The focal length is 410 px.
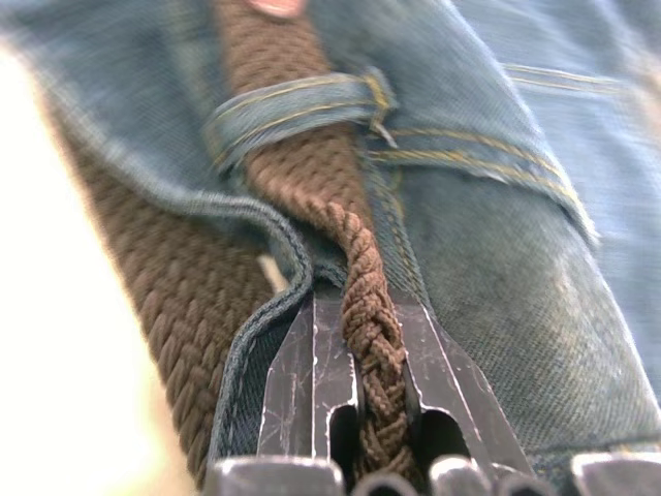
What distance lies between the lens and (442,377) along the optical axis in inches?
2.45

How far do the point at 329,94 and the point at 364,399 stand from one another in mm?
76

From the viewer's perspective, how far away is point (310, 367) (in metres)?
0.06

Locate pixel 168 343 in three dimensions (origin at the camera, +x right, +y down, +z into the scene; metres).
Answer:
(-0.036, 0.021, 0.089)

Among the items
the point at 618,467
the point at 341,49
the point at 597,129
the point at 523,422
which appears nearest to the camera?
the point at 618,467

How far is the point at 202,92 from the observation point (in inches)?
4.28

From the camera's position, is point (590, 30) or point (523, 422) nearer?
point (523, 422)

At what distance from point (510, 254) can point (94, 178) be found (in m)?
0.11

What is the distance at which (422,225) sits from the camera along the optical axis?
0.10 m

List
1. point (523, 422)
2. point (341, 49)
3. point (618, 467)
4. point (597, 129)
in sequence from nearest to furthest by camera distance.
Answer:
point (618, 467) < point (523, 422) < point (341, 49) < point (597, 129)

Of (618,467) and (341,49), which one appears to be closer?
(618,467)

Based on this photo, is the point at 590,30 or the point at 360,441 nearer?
the point at 360,441

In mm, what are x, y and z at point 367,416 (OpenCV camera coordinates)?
(5, 26, 63)

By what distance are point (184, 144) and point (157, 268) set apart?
34 mm

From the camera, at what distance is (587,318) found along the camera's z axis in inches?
3.61

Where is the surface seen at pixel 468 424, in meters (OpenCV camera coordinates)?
(0.019, 0.025, 0.057)

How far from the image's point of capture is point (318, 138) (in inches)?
4.07

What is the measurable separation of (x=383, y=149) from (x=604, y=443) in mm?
83

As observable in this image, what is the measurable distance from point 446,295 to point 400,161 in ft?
0.12

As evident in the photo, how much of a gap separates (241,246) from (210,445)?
4.6 centimetres

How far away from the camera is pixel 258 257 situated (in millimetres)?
103

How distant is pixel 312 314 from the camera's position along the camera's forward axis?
0.245 feet

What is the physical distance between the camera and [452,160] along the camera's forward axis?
10.5 centimetres
